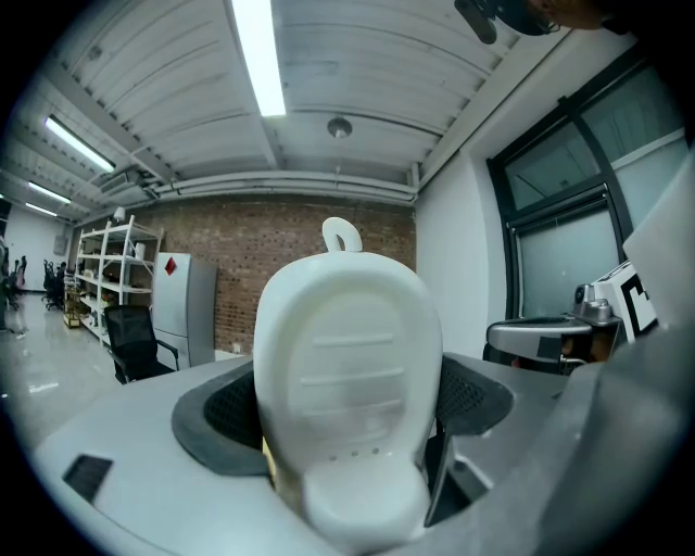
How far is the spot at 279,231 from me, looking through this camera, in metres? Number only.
1.874
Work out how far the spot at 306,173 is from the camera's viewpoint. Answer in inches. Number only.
61.1
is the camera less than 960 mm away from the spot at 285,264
No
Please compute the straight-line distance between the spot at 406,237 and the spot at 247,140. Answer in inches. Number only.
89.3
